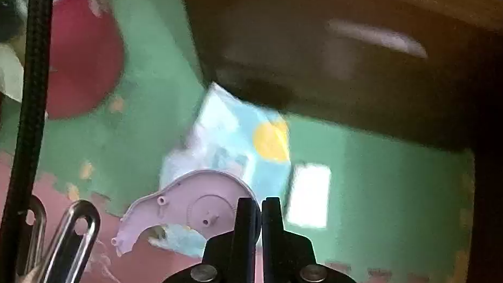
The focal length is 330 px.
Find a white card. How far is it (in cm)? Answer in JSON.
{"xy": [309, 194], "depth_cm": 42.3}
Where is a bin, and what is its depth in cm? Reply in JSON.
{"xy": [88, 18], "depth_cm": 37.4}
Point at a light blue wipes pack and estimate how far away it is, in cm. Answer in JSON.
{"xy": [233, 137], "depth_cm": 43.4}
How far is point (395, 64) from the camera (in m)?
0.36
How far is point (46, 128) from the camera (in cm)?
47.1
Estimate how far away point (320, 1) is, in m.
0.31
